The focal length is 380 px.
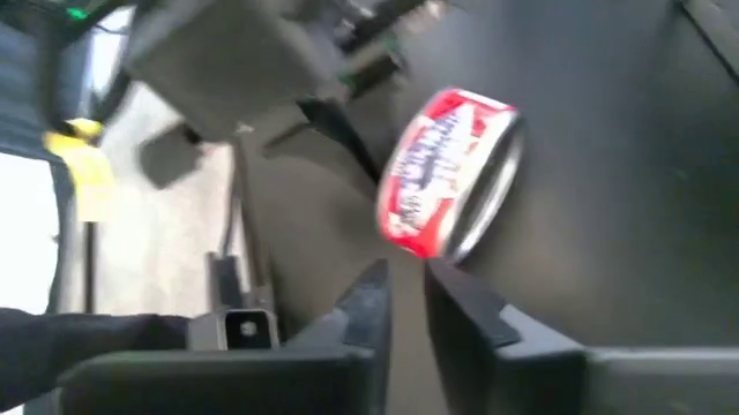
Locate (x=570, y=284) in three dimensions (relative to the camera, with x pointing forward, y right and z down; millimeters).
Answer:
(194, 101, 40)

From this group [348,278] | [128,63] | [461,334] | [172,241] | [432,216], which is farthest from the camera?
[172,241]

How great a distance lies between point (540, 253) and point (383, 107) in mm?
142

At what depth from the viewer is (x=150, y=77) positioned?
0.331 ft

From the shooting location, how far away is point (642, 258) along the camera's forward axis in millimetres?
185

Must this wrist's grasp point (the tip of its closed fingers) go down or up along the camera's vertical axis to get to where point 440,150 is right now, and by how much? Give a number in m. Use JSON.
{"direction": "up", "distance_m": 0.042}

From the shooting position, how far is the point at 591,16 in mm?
225

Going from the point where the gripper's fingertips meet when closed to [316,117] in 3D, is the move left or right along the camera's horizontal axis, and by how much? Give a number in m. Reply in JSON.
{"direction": "left", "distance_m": 0.036}

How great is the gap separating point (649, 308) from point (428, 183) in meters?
0.127

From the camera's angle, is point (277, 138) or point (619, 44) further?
point (619, 44)

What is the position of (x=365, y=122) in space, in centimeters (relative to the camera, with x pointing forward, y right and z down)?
(26.9, -0.8, -6.1)

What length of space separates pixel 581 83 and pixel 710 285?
0.403 ft

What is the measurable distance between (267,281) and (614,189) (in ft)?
0.731

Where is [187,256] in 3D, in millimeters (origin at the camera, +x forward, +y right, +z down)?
(1362, -688, 178)

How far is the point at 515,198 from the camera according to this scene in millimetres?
215

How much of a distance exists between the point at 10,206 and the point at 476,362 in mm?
2125

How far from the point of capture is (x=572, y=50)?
224 mm

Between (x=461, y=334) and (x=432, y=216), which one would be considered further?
(x=432, y=216)

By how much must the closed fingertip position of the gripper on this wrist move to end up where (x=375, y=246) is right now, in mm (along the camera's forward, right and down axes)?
(132, -11, 6)

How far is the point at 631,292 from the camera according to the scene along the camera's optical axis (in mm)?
183

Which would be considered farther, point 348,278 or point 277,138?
point 348,278

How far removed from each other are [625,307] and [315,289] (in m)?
0.176

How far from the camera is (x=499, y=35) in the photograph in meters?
0.246

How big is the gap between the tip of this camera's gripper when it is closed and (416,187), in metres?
0.055

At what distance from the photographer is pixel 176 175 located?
17.2cm

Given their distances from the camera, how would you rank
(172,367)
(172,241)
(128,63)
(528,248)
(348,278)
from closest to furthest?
1. (172,367)
2. (128,63)
3. (528,248)
4. (348,278)
5. (172,241)

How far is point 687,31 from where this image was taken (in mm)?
203
